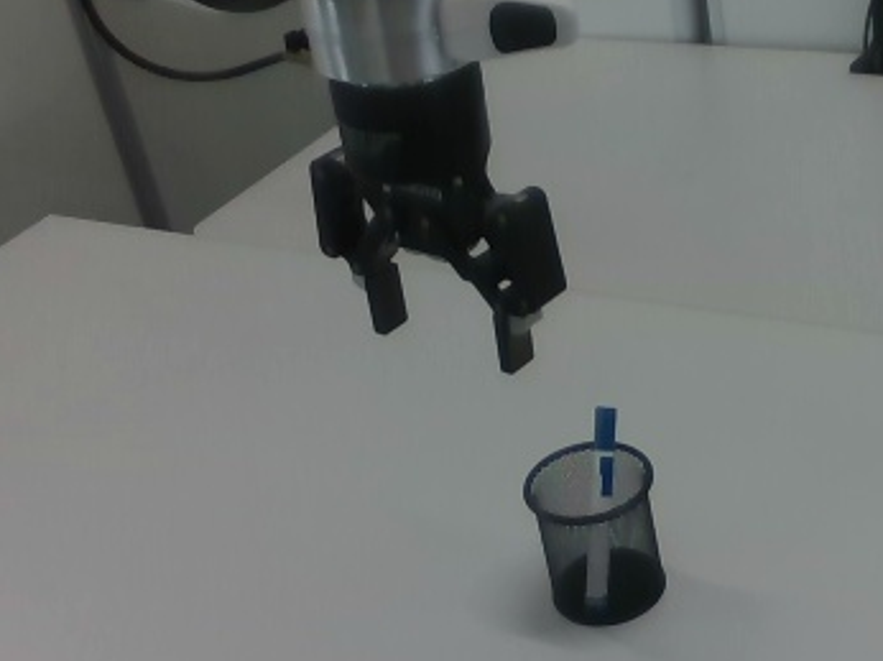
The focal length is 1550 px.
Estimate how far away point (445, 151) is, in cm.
76.0
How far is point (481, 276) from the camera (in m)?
0.794
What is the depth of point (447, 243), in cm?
79.1
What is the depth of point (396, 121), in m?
0.745
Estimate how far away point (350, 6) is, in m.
0.709
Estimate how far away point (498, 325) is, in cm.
81.0
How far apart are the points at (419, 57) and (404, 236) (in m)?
0.120
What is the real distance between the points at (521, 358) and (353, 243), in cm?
12.1
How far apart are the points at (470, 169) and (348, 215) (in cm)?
10.7
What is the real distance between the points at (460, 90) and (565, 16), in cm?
6.3
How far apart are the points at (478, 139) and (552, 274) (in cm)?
7.8
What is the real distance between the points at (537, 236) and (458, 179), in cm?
4.8
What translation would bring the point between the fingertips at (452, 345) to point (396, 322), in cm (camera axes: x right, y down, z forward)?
-3.5, -1.4, 2.2
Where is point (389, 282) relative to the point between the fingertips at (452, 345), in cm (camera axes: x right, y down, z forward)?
-3.7, -3.6, 0.8
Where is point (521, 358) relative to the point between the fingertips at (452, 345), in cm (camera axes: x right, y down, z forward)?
4.1, 0.8, -3.7
